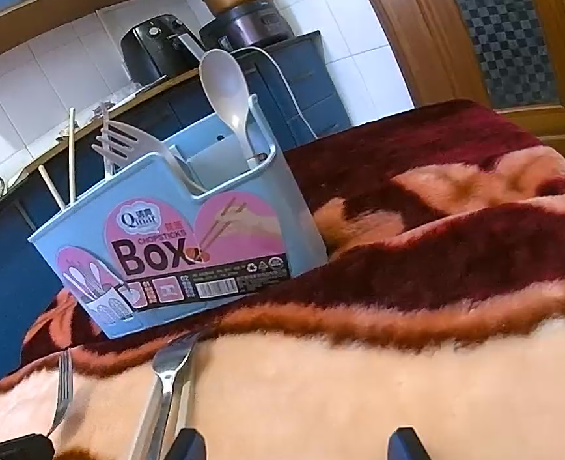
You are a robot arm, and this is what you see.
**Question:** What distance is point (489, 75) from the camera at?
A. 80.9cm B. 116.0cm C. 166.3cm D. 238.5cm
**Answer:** B.

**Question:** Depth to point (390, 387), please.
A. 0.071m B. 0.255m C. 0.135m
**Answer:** C.

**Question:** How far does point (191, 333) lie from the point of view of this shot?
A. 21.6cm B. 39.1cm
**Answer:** A.

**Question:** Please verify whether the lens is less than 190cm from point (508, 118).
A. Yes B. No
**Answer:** A.

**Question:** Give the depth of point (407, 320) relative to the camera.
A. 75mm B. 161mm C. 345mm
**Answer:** B.

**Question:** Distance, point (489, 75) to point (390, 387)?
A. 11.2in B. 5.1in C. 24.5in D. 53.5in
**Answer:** D.

